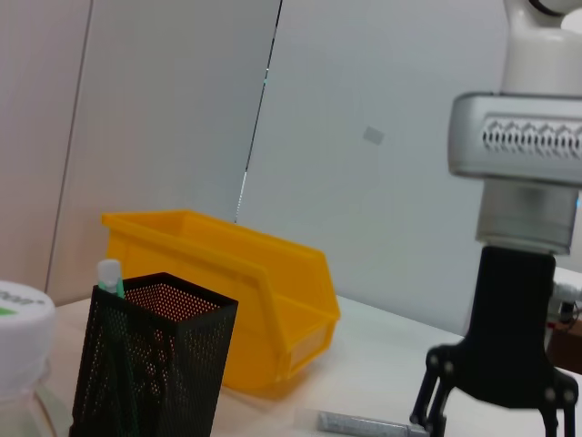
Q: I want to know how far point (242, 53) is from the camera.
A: 79.5 cm
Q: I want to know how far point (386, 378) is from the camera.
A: 59.2 cm
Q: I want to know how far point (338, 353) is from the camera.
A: 63.0 cm
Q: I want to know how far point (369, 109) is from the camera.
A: 82.6 cm
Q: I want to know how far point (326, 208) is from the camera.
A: 86.9 cm
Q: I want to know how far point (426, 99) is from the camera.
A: 79.6 cm
